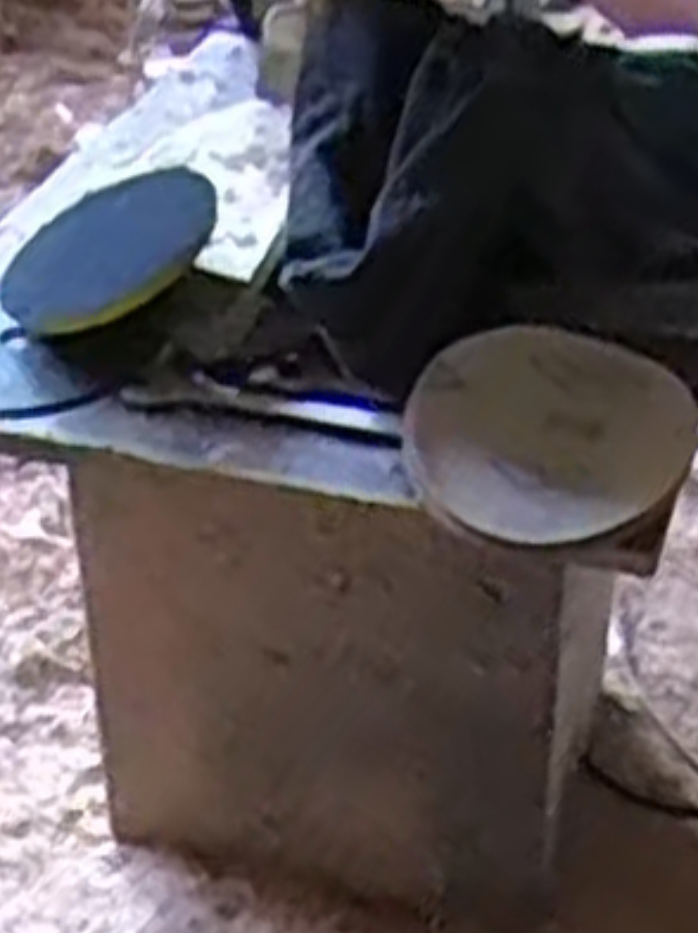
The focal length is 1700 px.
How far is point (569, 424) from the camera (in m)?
0.580
